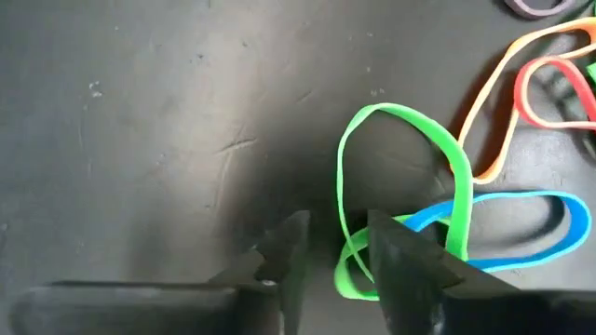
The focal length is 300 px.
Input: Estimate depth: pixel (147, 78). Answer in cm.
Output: 9.1
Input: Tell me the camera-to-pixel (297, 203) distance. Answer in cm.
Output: 9.8
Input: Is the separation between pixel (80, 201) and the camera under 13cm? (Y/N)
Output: Y
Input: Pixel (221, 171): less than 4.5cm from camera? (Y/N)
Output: N
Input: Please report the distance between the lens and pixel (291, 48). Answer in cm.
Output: 9.4
